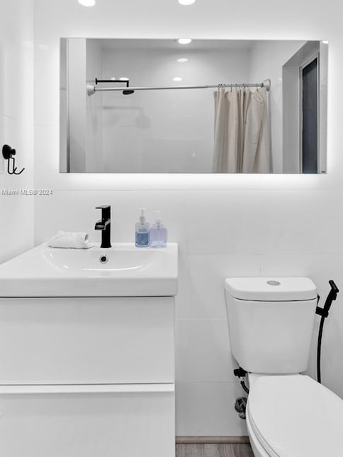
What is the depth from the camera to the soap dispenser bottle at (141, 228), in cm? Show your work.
Edge pixels: (142, 210), (142, 247)
Physical size across the line of sight ≈ 15.4 cm
Apparent size = 247 − 210 = 37 px
Focal length ≈ 420 px
Depth = focal length × physical size ÷ apparent size = 420 × 15.4 ÷ 37 = 174.8 cm
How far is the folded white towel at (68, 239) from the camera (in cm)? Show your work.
Edge pixels: (47, 241), (93, 244)
Physical size across the line of sight ≈ 18.2 cm
Apparent size = √((93 − 47)² + (244 − 241)²) = 46 px
Depth = focal length × physical size ÷ apparent size = 420 × 18.2 ÷ 46 = 166.2 cm
